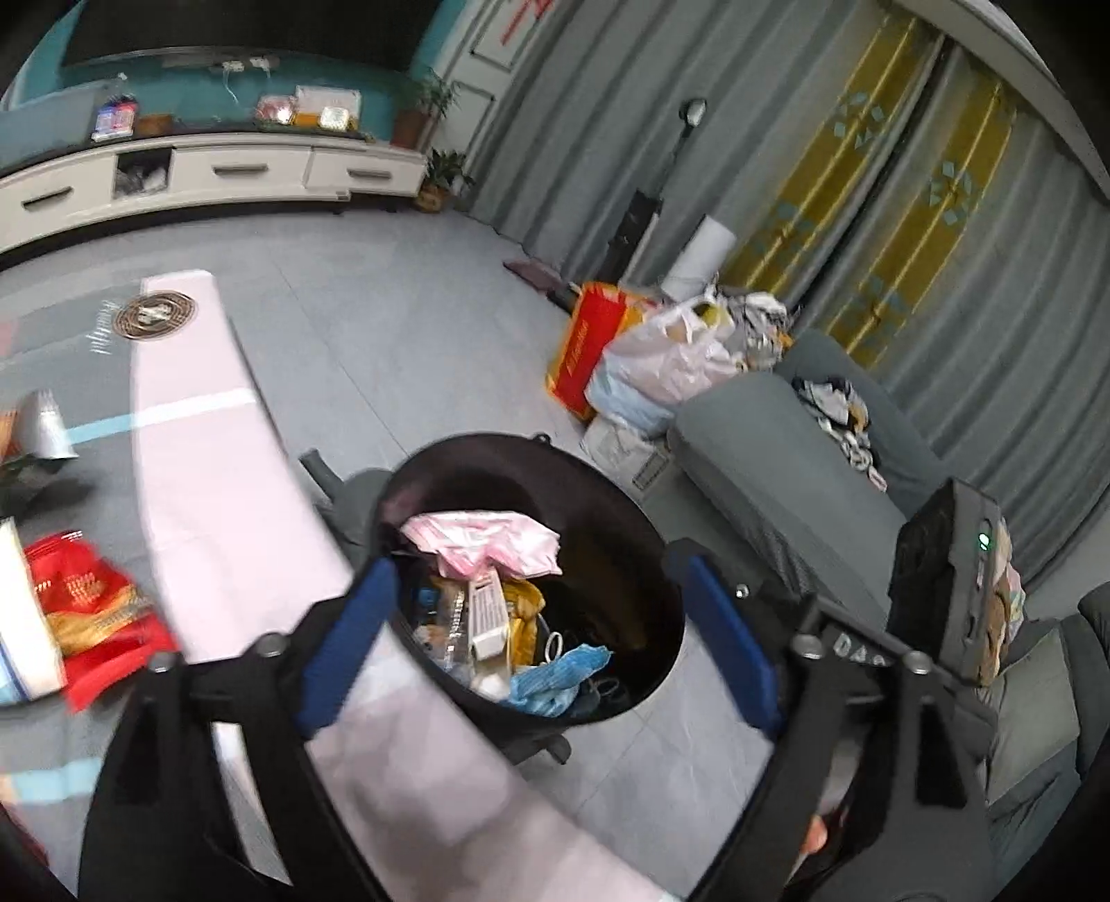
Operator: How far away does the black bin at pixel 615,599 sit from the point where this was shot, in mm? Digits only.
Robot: 350
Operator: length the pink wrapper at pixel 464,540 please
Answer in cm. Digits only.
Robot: 11.5
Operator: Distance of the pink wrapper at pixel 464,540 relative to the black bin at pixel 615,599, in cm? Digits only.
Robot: 14.1
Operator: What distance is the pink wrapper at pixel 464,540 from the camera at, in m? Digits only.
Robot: 0.322
